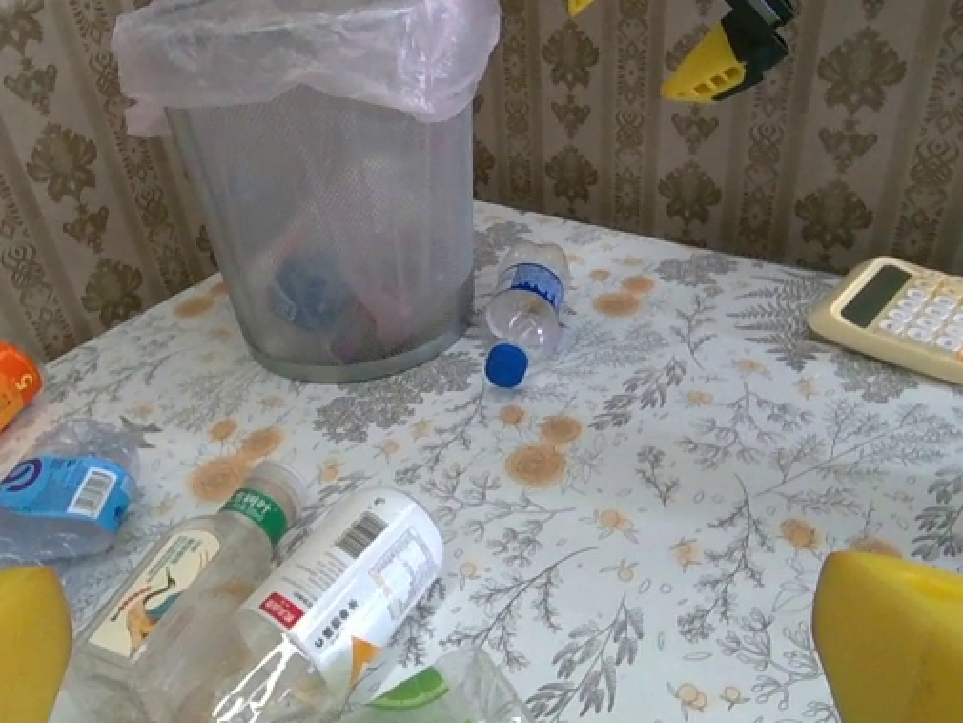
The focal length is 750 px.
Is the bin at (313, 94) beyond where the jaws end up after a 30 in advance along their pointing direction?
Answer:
No.
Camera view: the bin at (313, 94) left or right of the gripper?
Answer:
Hmm, left.
